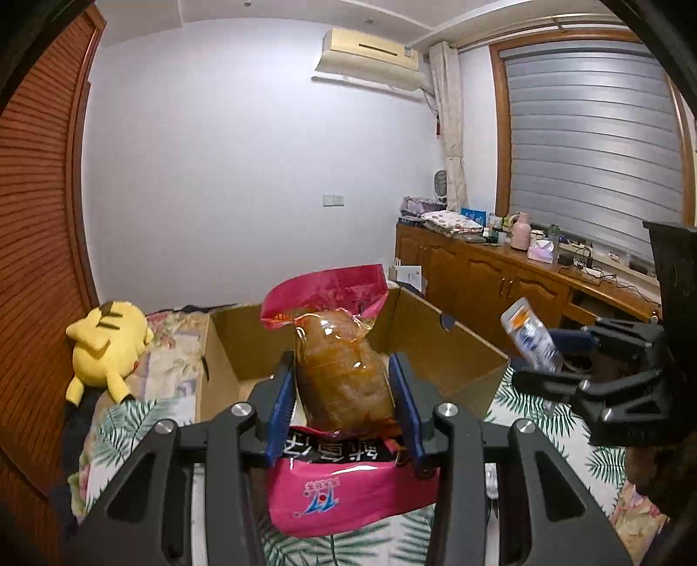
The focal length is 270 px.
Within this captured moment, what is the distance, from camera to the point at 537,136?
1298 mm

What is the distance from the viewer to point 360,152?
1.936 m

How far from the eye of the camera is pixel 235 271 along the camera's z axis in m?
1.878

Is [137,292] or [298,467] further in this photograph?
[137,292]

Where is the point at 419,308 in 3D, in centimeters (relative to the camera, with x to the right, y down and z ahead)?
(11.1, 2.9, 39.7)

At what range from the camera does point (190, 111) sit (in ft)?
4.259

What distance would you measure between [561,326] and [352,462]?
1.482m

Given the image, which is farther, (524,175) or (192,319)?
(524,175)

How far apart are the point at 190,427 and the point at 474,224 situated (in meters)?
1.992

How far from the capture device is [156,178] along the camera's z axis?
4.522ft

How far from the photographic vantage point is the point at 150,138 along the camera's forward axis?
1241 mm

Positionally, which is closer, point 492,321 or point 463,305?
point 492,321

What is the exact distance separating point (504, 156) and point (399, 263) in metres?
1.305

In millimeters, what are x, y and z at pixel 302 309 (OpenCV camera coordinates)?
(-20, 9, 118)

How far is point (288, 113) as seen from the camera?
63.11 inches

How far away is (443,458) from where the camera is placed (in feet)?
0.209

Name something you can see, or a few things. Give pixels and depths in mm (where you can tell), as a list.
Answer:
- yellow plush toy (109,340)
- pink snack packet (340,374): 94 mm
- open cardboard box (244,343): 366 mm
- wooden cabinet (479,278): 1546 mm

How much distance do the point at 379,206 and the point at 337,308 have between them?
2.202 m
